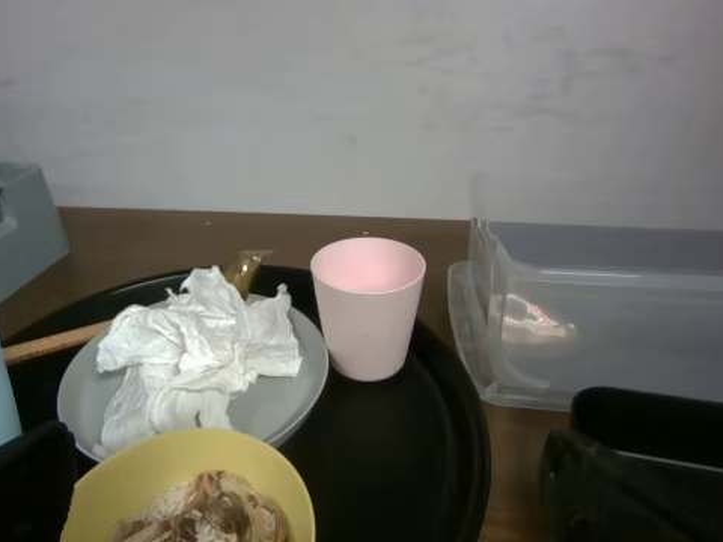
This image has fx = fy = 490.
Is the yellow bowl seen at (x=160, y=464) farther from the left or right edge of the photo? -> right
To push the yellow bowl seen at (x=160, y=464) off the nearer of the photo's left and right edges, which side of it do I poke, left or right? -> right
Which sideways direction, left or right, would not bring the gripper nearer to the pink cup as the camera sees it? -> left
